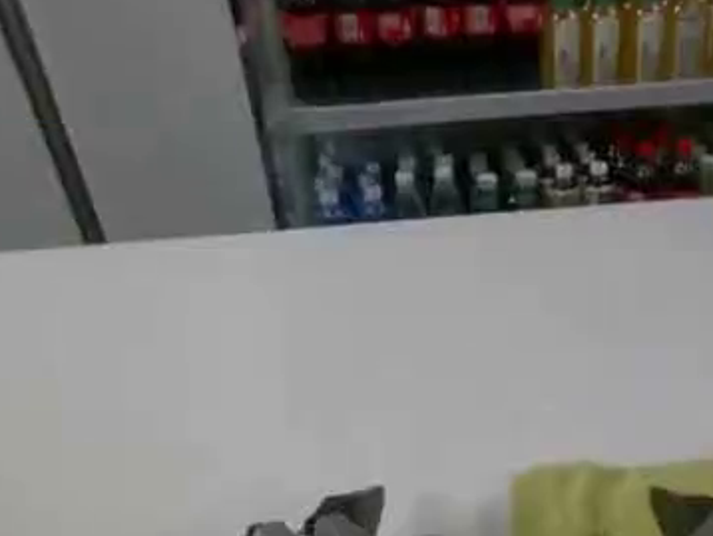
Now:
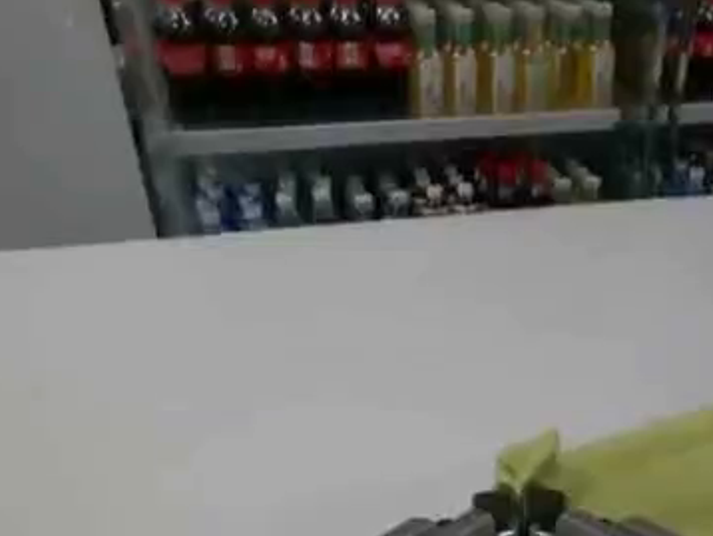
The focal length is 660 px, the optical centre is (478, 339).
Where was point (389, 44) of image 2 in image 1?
[522, 6]
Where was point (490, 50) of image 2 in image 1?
[635, 9]
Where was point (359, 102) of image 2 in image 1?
[487, 72]
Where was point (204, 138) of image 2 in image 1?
[324, 115]
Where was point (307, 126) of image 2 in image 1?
[431, 100]
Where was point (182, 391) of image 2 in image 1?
[271, 443]
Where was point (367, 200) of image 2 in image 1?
[491, 179]
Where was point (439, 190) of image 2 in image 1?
[569, 169]
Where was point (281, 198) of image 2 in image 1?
[401, 177]
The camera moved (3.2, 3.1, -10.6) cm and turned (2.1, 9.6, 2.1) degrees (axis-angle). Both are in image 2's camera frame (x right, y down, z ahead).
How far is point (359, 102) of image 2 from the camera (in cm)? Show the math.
Same point in image 1: (487, 72)
Lens distortion: small
With the camera's turn undone = (487, 72) rotated by (-2.1, -9.6, -2.1) degrees = (367, 98)
Shift in x = 367 - 359 = 8 px, too small to triangulate
Estimated depth ≈ 125.8 cm
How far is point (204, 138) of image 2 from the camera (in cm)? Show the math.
Same point in image 1: (324, 115)
Lens distortion: small
With the camera's turn undone = (324, 115) rotated by (-2.1, -9.6, -2.1) degrees = (196, 138)
Shift in x = 196 - 204 = -8 px, too small to triangulate
Estimated depth ≈ 115.9 cm
